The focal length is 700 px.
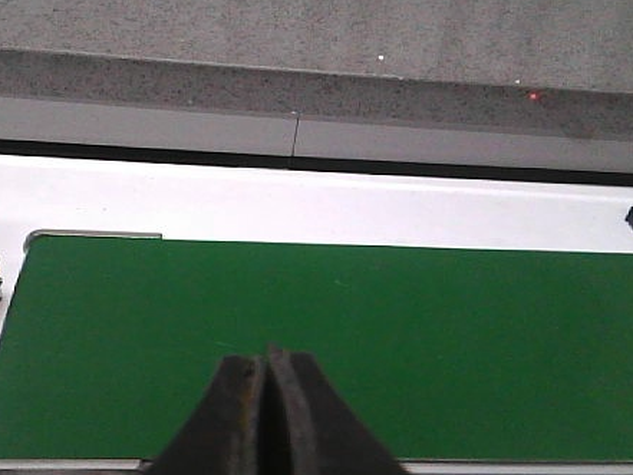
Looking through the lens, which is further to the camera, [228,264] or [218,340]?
[228,264]

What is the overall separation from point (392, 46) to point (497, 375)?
0.332 meters

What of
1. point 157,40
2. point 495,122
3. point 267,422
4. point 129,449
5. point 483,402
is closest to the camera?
point 267,422

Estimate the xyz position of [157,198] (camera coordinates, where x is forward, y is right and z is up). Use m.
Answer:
(0.558, -0.128, 0.031)

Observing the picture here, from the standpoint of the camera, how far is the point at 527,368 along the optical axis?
38.0 cm

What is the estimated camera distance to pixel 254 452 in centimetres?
9.0

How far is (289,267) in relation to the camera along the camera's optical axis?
41.4 cm

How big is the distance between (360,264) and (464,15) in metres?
0.321

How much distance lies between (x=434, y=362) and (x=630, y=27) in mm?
444

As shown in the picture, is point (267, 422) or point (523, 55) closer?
point (267, 422)

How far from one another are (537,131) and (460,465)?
1.184 ft

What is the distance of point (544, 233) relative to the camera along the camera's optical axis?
588 millimetres

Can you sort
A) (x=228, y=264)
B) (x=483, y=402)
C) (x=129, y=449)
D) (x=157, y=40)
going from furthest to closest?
(x=157, y=40) > (x=228, y=264) > (x=483, y=402) > (x=129, y=449)

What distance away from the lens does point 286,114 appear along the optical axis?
0.580 m

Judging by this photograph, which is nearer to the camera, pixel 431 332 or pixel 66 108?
pixel 431 332

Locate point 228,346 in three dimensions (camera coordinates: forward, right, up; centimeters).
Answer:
(36.3, -4.5, -5.7)

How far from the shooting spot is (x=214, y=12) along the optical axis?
60.5cm

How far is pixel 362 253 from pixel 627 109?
30.4cm

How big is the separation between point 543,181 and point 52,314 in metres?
0.456

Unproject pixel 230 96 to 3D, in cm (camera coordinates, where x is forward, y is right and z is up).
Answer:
(56.4, -6.9, 11.3)

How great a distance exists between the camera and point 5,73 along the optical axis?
53.2 cm

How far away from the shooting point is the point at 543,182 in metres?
0.647

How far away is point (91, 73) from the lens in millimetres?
539
